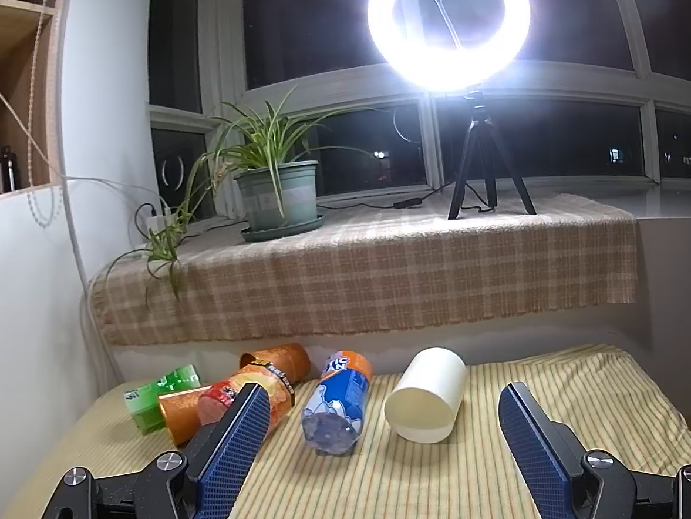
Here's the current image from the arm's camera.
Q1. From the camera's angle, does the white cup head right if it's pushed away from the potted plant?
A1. Yes.

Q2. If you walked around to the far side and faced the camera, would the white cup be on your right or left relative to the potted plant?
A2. Left.

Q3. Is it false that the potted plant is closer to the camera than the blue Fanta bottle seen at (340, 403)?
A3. Yes.

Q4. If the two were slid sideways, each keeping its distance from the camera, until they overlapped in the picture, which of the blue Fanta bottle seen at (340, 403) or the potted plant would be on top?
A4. The blue Fanta bottle.

